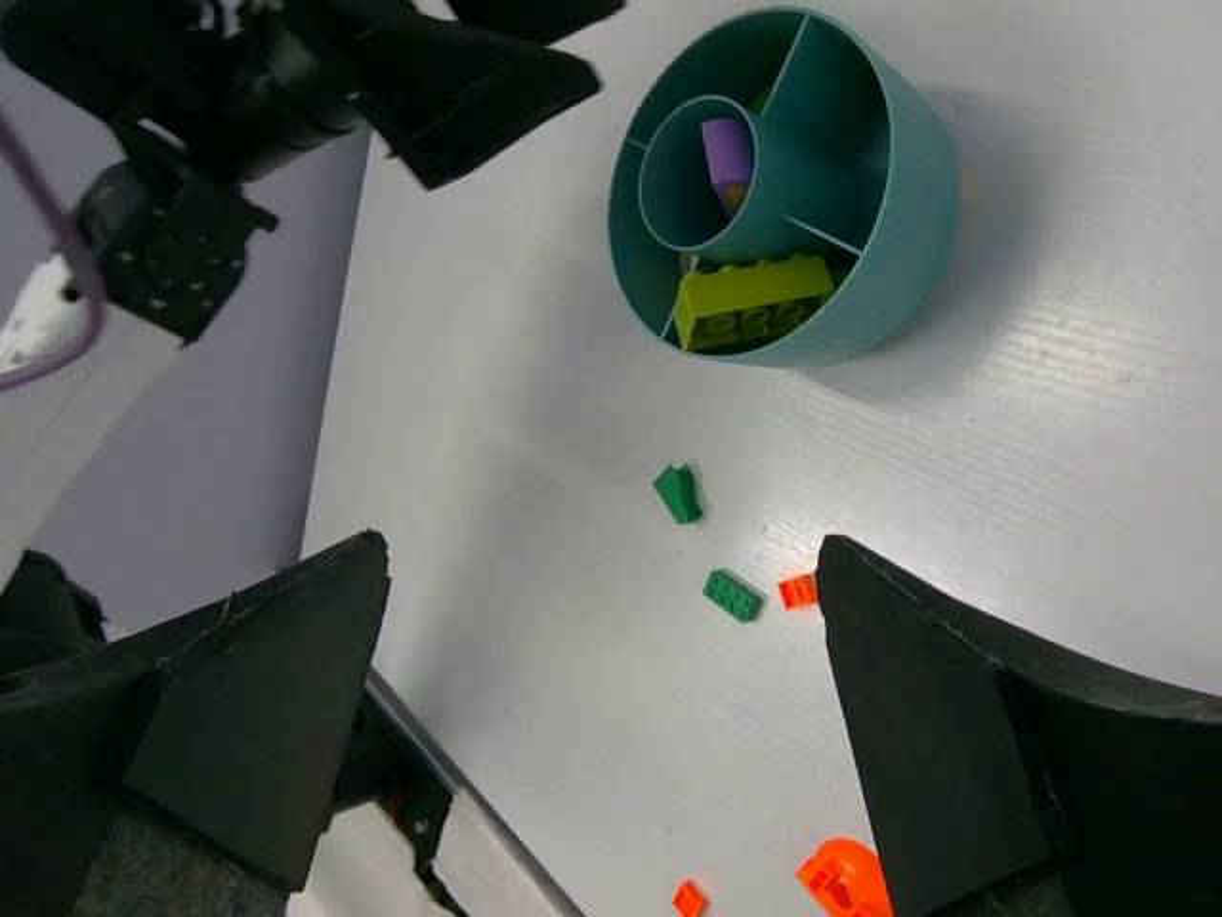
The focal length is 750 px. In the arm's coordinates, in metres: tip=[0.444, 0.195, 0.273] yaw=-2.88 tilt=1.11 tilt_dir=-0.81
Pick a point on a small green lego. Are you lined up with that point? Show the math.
Small green lego: pixel (728, 591)
Spot straight below the gripper: (1015, 508)
Offset right in the image ≈ -0.153 m
Offset up in the image ≈ -0.052 m
Image right, in the arm's axes = (cos(yaw), sin(yaw)) = (cos(-2.88), sin(-2.88)) = (-0.966, -0.259)
Image up, in the arm's axes = (-sin(yaw), cos(yaw)) = (0.259, -0.966)
Move = offset right × image right + offset up × image up = -0.153 × (-0.966, -0.259) + (-0.052) × (0.259, -0.966) = (0.134, 0.090) m
Target = tip + move = (0.444, 0.195) + (0.134, 0.090) = (0.578, 0.285) m
Length of the move = √(0.134² + 0.090²) = 0.161 m
Lined up (within 0.02 m)? 0.161 ≥ 0.02, so no
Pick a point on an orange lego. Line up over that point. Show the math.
Orange lego: pixel (842, 874)
Spot straight below the gripper: (1015, 508)
Offset right in the image ≈ -0.082 m
Offset up in the image ≈ -0.190 m
Image right, in the arm's axes = (cos(yaw), sin(yaw)) = (cos(-2.88), sin(-2.88)) = (-0.966, -0.259)
Image up, in the arm's axes = (-sin(yaw), cos(yaw)) = (0.259, -0.966)
Move = offset right × image right + offset up × image up = -0.082 × (-0.966, -0.259) + (-0.190) × (0.259, -0.966) = (0.030, 0.205) m
Target = tip + move = (0.444, 0.195) + (0.030, 0.205) = (0.474, 0.400) m
Length of the move = √(0.030² + 0.205²) = 0.207 m
Lined up before moving (within 0.02 m)? 0.207 ≥ 0.02, so no
